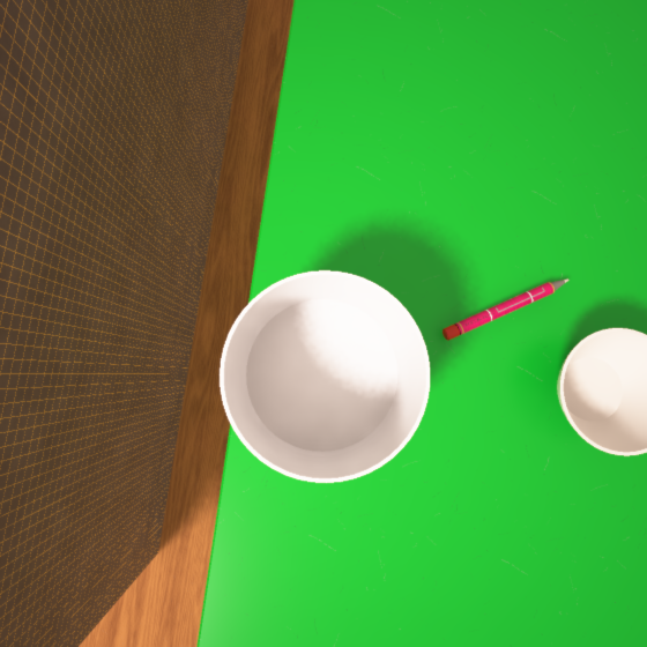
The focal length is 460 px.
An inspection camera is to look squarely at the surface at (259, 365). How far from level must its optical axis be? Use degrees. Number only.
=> 90
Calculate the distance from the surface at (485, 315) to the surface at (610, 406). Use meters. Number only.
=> 0.129
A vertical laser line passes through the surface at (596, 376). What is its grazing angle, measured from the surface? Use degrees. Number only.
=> 90
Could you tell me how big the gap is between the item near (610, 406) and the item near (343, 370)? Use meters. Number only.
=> 0.112
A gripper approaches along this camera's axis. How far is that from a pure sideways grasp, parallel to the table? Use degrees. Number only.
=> 84
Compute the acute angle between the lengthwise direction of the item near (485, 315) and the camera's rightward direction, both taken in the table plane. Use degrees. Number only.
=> 24
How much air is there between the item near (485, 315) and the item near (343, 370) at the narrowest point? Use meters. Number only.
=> 0.043
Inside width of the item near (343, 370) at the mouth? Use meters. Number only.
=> 0.132
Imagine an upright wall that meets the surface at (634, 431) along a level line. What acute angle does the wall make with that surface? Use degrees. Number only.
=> 26
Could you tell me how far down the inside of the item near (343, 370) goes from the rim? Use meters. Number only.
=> 0.090
